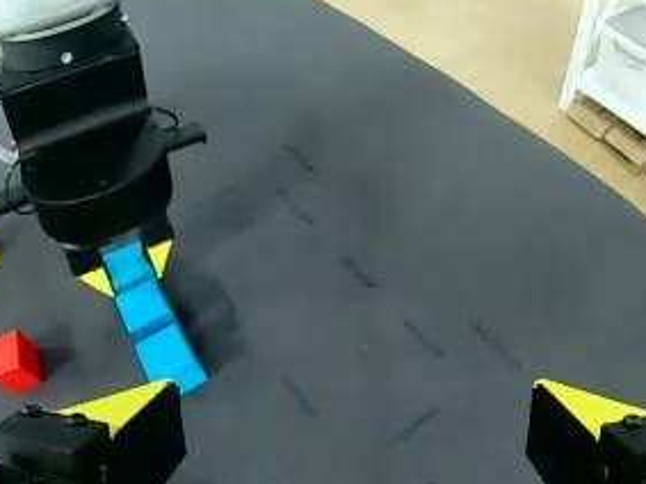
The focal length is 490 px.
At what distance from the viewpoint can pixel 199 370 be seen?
278 millimetres

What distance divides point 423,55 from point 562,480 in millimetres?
1902

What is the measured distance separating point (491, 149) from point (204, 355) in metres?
0.284

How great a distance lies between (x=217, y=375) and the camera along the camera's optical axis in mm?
294

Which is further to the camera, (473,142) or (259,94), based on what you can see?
(259,94)

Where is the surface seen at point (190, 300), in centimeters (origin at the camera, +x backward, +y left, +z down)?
(-33.0, 9.3, 4.1)

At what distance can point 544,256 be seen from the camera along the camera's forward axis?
1.053 ft

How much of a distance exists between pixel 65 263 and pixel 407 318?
275mm

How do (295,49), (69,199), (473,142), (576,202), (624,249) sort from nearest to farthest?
(69,199) < (624,249) < (576,202) < (473,142) < (295,49)

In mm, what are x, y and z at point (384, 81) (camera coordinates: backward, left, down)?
(-468, -61, -163)

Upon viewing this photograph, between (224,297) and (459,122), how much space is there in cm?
25.8

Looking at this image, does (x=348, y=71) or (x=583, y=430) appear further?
(x=348, y=71)

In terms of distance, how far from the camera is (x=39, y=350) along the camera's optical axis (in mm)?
311

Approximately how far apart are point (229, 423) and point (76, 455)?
220 millimetres

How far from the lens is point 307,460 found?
0.256 meters

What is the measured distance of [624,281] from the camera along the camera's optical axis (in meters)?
0.299

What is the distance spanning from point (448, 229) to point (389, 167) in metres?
0.078

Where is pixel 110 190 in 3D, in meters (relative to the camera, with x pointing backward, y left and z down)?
(-0.185, 0.088, -0.020)

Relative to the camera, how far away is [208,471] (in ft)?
0.840

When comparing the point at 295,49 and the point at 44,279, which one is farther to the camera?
the point at 295,49

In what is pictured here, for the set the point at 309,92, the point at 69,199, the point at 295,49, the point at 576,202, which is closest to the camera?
the point at 69,199

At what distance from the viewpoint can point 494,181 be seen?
1.212 feet

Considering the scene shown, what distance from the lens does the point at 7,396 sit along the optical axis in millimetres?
290
